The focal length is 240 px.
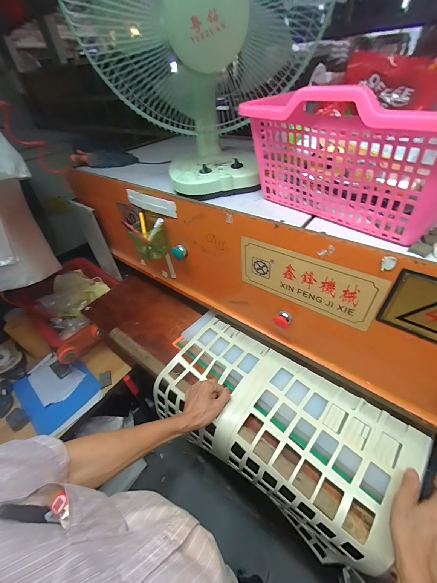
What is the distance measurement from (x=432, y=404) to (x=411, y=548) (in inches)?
8.56

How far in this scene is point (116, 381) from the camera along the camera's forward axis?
0.921 metres

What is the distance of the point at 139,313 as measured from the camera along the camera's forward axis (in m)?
0.867

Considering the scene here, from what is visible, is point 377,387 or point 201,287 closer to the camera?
point 377,387

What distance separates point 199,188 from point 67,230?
1.052 metres

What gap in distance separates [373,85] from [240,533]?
1.694 metres

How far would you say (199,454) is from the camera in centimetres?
136.3

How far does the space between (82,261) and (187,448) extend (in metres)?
1.186

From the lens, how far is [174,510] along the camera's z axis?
346 mm

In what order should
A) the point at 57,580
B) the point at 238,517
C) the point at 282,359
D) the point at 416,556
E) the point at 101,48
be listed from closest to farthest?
the point at 57,580, the point at 416,556, the point at 282,359, the point at 238,517, the point at 101,48

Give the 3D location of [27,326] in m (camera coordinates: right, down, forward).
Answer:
(-0.724, 0.132, 0.913)

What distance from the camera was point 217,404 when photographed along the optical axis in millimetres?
548

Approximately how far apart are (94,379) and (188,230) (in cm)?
71.5

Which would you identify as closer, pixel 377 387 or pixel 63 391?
pixel 377 387

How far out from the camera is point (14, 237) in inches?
24.56

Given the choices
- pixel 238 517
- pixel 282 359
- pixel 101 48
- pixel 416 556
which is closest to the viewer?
pixel 416 556

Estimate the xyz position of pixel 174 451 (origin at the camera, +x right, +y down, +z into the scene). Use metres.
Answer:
(-0.249, 0.911, 1.370)

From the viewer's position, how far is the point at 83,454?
391 millimetres

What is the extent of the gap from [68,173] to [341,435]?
1.087 m

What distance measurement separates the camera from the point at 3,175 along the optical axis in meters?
0.435

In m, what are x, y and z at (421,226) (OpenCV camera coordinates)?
(0.278, -0.090, 0.330)

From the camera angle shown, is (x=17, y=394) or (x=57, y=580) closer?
(x=57, y=580)

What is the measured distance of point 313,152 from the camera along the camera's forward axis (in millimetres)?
371
